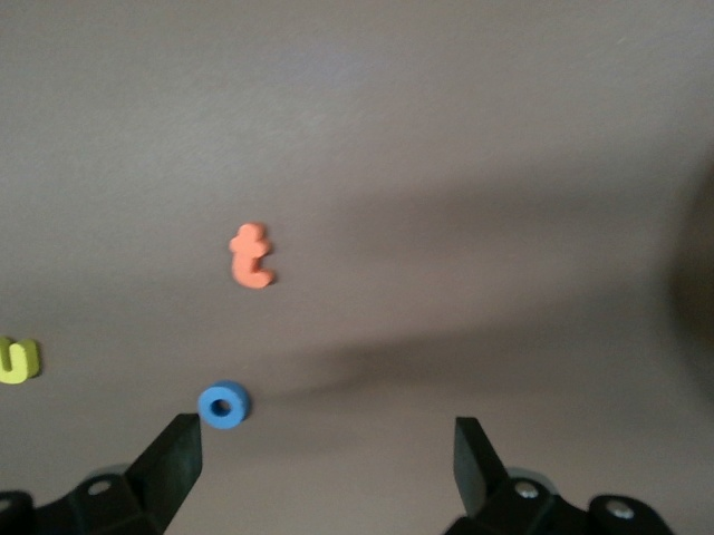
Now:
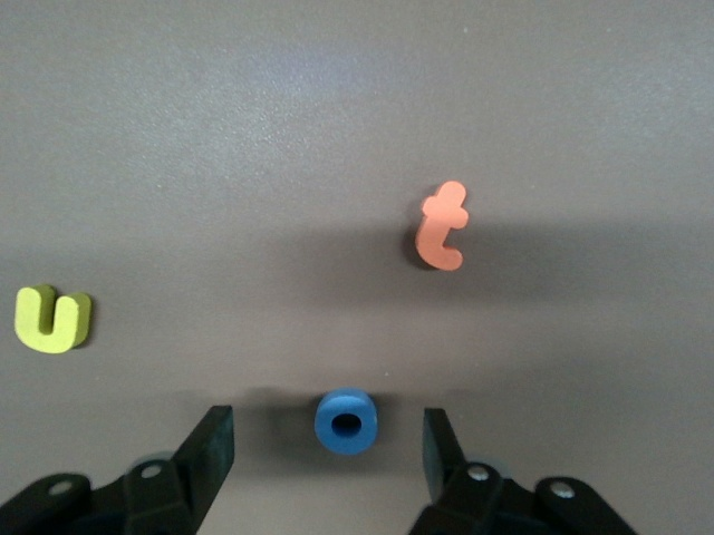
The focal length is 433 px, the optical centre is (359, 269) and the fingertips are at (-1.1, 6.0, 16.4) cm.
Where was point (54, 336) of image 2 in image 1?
[13, 371]
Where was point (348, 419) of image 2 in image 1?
[221, 403]
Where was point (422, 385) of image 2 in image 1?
[272, 371]
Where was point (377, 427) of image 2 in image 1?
[247, 405]
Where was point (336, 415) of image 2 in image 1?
[211, 401]
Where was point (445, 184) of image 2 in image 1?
[242, 227]
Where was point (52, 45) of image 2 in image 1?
out of view
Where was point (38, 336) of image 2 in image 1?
[4, 373]
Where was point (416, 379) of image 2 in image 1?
[267, 367]
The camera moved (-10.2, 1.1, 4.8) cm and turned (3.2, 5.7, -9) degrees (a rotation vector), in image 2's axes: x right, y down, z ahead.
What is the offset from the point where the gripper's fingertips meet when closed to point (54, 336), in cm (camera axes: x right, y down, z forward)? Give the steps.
In image 1: (13, 371)
Lens distortion: small
With the camera's turn undone = (13, 371) rotated by (-3.2, -5.7, 9) degrees = (-84, 342)
Shift in x = -84 - 54 = -138 px
Pixels from centre = -84 - 359 = -443 px
Depth = (focal length * move right - pixels from centre * move ahead) / shift = (433 * (-10.2) - (-443) * 4.8) / (-138) = (-4416.6 - (-2126.4)) / (-138) = -2290.2 / (-138) = 16.6 cm
Right of the camera ~ -11.9 cm
Down from the camera ~ 2.6 cm
From the fingertips = (right, down, depth) - fingertips = (-11.9, 2.6, 16.6) - (-1.1, 6.0, 16.4) = (-10.8, -3.4, 0.2) cm
If I closed now, would that point be between the fingertips? no
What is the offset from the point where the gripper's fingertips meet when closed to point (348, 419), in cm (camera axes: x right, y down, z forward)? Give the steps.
In image 1: (221, 403)
Lens distortion: small
With the camera's turn undone = (221, 403) rotated by (-3.2, -5.7, 9) degrees = (146, 408)
Shift in x = 146 - 348 = -202 px
Pixels from centre = 146 - 359 = -213 px
Depth = (focal length * move right - pixels from centre * move ahead) / shift = (433 * (-10.2) - (-213) * 4.8) / (-202) = (-4416.6 - (-1022.4)) / (-202) = -3394.2 / (-202) = 16.8 cm
Right of the camera = (x - centre x) * depth / focal length = (348 - 359) * 16.8 / 433 = -0.4 cm
Down from the camera = (y - centre y) * depth / focal length = (419 - 269) * 16.8 / 433 = 5.8 cm
From the fingertips = (right, down, depth) - fingertips = (-0.4, 5.8, 16.8) - (-1.1, 6.0, 16.4) = (0.7, -0.2, 0.4) cm
If I closed now, would that point be between the fingertips? yes
